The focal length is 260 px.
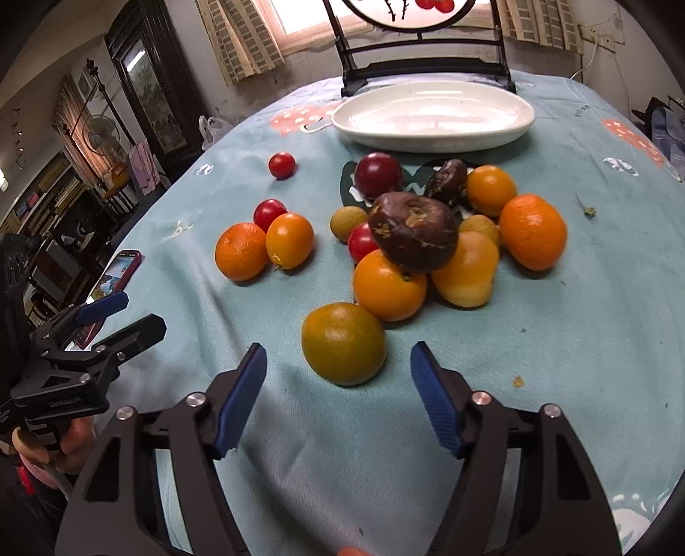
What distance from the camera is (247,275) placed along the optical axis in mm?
183

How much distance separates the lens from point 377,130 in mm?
285

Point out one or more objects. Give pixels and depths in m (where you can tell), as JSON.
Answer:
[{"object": "blue tablecloth", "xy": [578, 342]}, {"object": "dark brown wrinkled fruit", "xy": [413, 231], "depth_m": 0.101}, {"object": "white oval plate", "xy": [433, 115], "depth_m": 0.283}]

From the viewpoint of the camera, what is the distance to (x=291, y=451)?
0.352 feet

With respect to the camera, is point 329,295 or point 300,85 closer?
point 329,295

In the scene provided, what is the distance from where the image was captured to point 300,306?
0.541 feet

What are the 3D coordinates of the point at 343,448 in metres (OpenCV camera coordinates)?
(0.002, 0.078, 0.104)

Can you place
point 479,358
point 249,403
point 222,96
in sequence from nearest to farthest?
point 249,403 → point 479,358 → point 222,96

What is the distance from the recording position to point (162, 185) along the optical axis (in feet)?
5.262

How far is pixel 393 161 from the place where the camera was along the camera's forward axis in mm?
191

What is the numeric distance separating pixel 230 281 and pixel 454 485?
0.201 metres

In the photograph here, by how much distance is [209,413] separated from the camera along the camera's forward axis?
0.068 metres

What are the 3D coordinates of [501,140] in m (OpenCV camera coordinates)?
(0.145, -0.125, 0.180)

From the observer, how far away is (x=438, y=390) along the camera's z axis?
0.259ft

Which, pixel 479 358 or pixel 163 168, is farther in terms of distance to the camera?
pixel 163 168

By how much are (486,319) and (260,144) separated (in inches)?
16.08

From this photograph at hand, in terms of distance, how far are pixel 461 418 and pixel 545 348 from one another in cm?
7.6

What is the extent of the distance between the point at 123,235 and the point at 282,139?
5.949 ft
